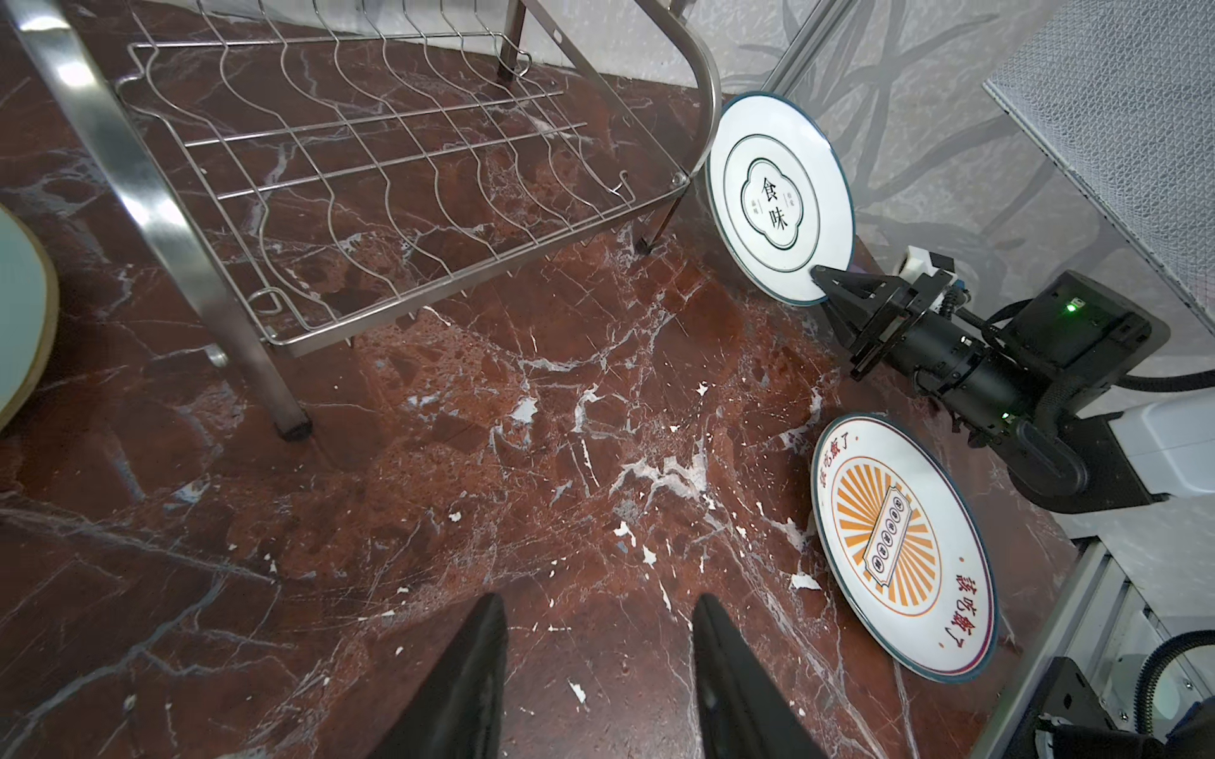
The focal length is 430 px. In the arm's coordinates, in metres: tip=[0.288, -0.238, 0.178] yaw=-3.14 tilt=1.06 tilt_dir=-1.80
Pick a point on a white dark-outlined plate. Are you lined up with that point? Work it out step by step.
White dark-outlined plate: pixel (892, 515)
Going straight down, the gripper lands at: (479, 644)
Gap right in the picture ≈ 0.351 m
Gap up in the picture ≈ 0.094 m
Picture right, in the arm's axes = (cos(yaw), sin(yaw)) = (cos(-3.14), sin(-3.14)) = (-1.000, -0.002)
Picture up, in the arm's axes = (-sin(yaw), cos(yaw)) = (0.002, -1.000)
Move = gap right · picture right + gap up · picture up = 0.351 · (-1.000, -0.002) + 0.094 · (0.002, -1.000) = (-0.351, -0.095) m
New position = tip + move = (0.288, -0.238) + (-0.351, -0.095) = (-0.063, -0.333) m
Length of the move = √((-0.351)² + (-0.095)²) = 0.364 m
Lined up (within 0.02 m)? 0.364 ≥ 0.02, so no
